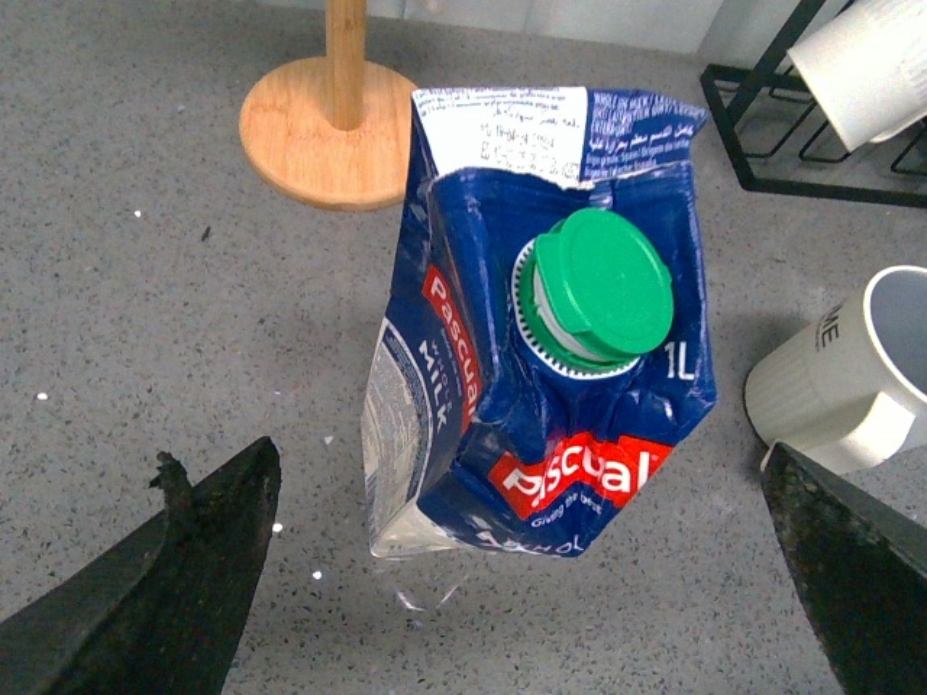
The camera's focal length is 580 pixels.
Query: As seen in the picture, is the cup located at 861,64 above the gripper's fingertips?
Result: Yes.
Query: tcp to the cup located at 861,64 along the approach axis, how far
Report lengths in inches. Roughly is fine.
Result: ~12 inches.
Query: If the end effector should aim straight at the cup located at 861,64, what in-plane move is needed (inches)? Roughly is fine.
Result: Right by 9 inches and up by 2 inches.
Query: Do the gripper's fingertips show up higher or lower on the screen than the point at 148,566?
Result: Higher.
